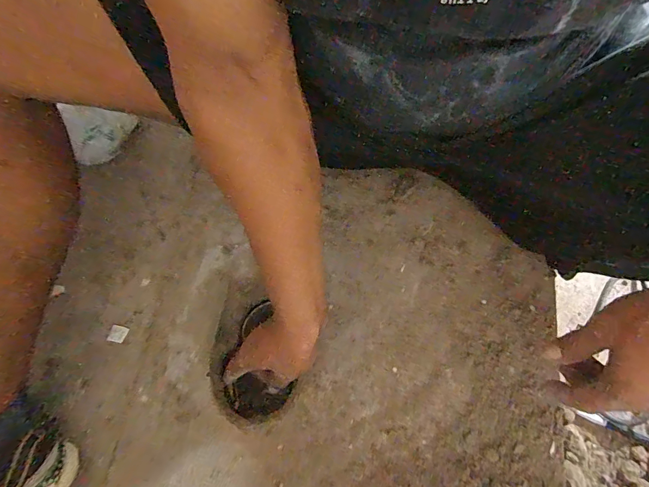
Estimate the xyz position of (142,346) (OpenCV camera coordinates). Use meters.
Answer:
(-0.224, 0.127, 0.474)

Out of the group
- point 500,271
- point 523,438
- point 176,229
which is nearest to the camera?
point 523,438

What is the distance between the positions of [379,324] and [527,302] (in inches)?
7.32

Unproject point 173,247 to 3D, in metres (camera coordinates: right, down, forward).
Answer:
(-0.202, 0.005, 0.515)

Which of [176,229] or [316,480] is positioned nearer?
[316,480]

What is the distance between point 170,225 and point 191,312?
129 mm

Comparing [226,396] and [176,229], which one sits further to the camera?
[176,229]

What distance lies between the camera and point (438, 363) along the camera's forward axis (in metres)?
0.446

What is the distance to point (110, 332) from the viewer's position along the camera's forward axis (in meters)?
0.481

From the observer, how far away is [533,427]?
16.10 inches

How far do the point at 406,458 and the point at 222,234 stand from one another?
1.162 ft

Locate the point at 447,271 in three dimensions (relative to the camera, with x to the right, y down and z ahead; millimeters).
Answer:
(160, 35, 477)

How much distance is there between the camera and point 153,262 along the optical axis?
1.683ft

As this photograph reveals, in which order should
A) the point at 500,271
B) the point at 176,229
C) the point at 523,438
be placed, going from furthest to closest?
the point at 176,229 → the point at 500,271 → the point at 523,438

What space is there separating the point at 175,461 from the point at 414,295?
1.108 feet

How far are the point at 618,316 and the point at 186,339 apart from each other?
0.448 metres

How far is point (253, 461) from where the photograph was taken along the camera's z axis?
0.426 m

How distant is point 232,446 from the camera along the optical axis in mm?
434

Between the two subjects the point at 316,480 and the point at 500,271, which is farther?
the point at 500,271

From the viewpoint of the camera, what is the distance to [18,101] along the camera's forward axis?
1.151 ft

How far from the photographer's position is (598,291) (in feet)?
1.753

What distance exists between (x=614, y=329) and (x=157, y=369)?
0.473 meters

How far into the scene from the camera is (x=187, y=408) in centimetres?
45.0
